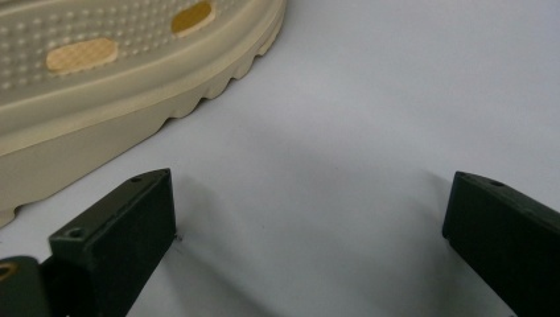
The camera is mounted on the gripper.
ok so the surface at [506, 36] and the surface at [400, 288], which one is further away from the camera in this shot The surface at [506, 36].
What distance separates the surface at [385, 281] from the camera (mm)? Approx. 101 mm.
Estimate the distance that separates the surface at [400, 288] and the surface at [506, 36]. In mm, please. Approx. 138 mm.
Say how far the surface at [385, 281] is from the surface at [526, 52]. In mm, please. Approx. 134 mm.
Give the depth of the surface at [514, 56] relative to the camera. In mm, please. Approx. 140 mm.
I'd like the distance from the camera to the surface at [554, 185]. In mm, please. Approx. 113 mm.
